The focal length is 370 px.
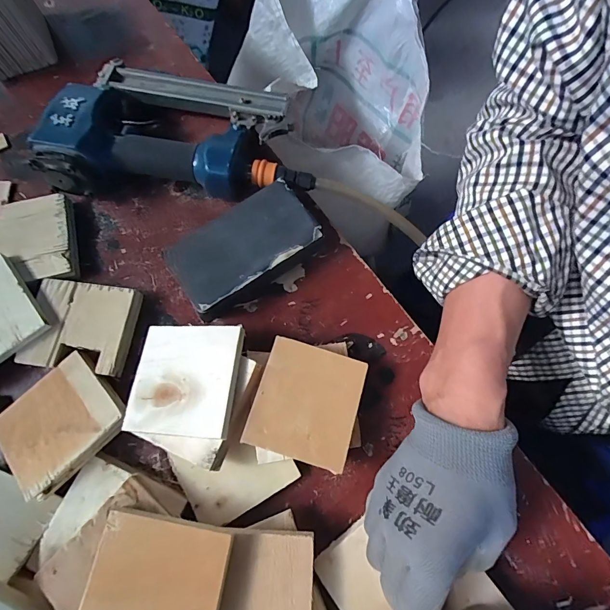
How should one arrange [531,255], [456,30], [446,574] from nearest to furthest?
[446,574] → [531,255] → [456,30]

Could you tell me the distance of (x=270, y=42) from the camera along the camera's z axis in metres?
0.61

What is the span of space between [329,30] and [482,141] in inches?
18.25

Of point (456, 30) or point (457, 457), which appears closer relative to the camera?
point (457, 457)

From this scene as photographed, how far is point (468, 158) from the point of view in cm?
30.7

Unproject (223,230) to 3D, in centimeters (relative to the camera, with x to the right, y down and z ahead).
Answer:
(-7.6, -7.0, 34.5)

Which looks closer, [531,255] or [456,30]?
[531,255]

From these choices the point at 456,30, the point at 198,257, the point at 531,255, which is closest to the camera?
the point at 531,255

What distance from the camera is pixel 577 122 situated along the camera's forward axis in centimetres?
24.6

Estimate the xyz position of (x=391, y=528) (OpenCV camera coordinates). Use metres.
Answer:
(0.057, 0.147, 0.245)

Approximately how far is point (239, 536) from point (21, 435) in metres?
0.20

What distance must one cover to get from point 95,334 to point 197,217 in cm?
15.1

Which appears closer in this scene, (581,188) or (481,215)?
(581,188)

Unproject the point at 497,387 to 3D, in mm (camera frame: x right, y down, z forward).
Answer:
(127, 54, 245)

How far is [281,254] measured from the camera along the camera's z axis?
13.49 inches

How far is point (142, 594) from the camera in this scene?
24.9 centimetres

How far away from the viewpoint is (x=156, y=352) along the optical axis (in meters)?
0.33

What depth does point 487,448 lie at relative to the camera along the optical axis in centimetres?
23.3

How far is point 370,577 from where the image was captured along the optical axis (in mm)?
285

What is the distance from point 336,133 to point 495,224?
533 mm

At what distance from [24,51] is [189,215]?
0.921ft

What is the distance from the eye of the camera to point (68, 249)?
14.26 inches

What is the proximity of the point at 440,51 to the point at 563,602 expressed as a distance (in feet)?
4.75
